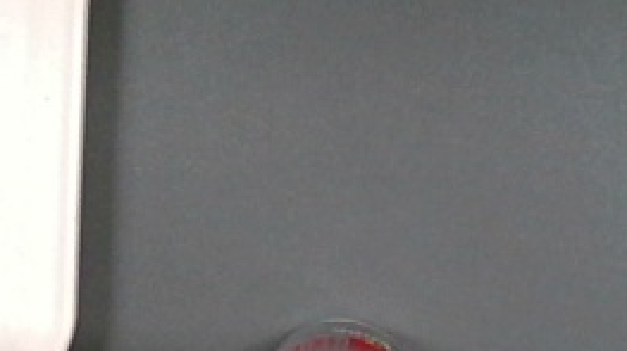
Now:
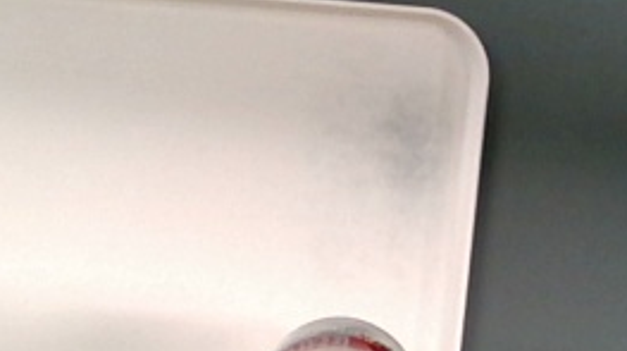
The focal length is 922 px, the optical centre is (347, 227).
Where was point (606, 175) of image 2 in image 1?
out of view
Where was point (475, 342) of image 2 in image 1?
[120, 114]
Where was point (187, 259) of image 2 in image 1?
out of view
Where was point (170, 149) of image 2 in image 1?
out of view
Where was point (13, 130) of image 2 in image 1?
out of view
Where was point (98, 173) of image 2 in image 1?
out of view
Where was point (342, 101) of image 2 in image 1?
out of view
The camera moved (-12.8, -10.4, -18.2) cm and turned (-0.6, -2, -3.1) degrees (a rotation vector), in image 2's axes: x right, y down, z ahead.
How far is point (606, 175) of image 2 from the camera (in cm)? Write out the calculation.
In image 1: out of view, so can't triangulate
Estimated depth ≈ 47.4 cm
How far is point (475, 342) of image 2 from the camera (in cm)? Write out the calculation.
In image 1: (120, 114)
Lens distortion: small
Corrected for the turn = (120, 114) rotated by (0.6, 2, 3.1) degrees = (160, 94)
Disparity in x = 160 − 475 = -315 px
Pixels from centre = 160 − 347 = -187 px
Depth = (focal length × move right − pixels from centre × move ahead) ÷ disparity = (922 × (-12.8) − (-187) × (-18.2)) ÷ (-315) = (-11801.6 − 3403.4) ÷ (-315) = -15205 ÷ (-315) = 48.3 cm
